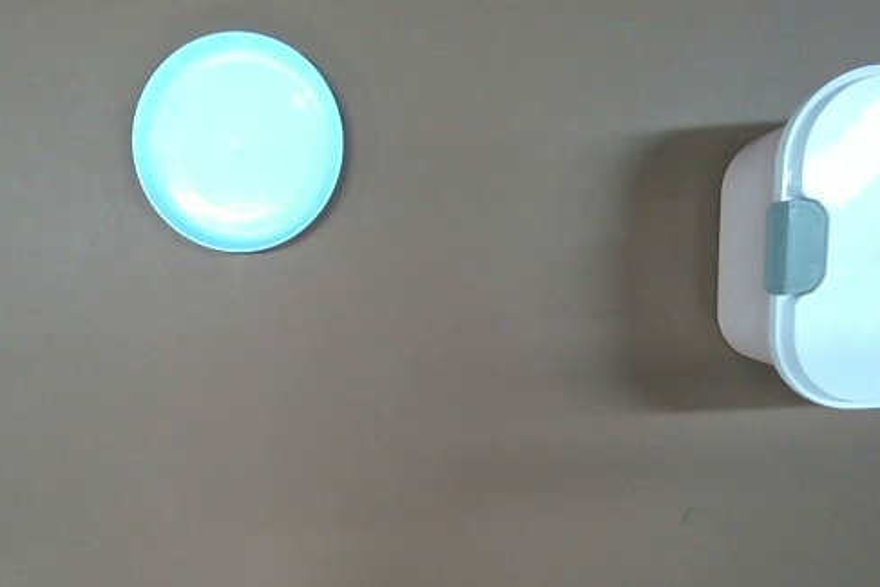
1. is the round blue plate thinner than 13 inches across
Yes.
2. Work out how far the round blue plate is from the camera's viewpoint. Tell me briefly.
From the lens, the round blue plate is about 24.3 inches away.
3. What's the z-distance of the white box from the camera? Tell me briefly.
The camera sees the white box at a depth of 19.2 inches.
